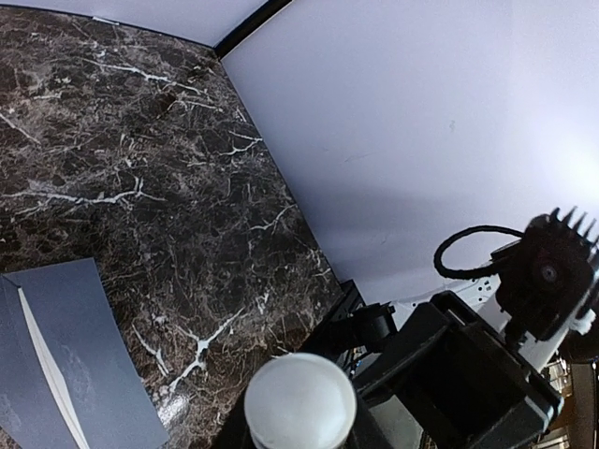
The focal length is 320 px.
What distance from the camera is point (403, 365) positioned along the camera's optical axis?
0.13 m

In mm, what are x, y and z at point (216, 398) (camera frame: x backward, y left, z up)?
(-358, 94, -218)

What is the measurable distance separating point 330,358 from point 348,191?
38.8 cm

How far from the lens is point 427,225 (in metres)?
0.69

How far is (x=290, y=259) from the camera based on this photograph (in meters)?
0.63

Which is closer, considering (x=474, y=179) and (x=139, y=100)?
(x=139, y=100)

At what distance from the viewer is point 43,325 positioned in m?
0.23

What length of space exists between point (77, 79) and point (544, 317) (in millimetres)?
565

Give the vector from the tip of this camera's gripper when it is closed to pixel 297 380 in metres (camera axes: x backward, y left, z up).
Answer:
(0.037, 0.001, 0.025)

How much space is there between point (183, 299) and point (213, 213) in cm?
16.5

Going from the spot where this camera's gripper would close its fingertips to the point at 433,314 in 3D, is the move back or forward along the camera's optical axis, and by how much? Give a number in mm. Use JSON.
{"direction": "forward", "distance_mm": 56}

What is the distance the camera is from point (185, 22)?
62.9 cm

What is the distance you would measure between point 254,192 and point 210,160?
4.44 inches

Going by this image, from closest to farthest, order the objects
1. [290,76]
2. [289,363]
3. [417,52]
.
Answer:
[289,363], [417,52], [290,76]

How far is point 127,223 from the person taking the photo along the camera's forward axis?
0.37m

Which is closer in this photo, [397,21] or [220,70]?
[397,21]

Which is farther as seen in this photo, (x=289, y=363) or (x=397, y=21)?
(x=397, y=21)

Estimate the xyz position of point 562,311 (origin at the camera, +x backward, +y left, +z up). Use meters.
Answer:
(-0.098, -0.114, -0.036)

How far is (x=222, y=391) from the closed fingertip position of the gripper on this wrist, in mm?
334

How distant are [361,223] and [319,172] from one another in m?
0.16

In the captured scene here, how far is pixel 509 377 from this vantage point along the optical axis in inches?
4.56

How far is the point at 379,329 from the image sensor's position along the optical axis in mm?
522

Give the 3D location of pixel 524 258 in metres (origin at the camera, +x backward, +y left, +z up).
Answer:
(-0.112, -0.100, -0.014)

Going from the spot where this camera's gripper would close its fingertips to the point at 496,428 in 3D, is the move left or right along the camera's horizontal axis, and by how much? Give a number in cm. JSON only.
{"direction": "right", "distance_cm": 8.3}

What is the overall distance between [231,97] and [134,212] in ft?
1.47

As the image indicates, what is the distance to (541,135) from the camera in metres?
0.53

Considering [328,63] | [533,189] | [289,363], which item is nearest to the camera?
[289,363]
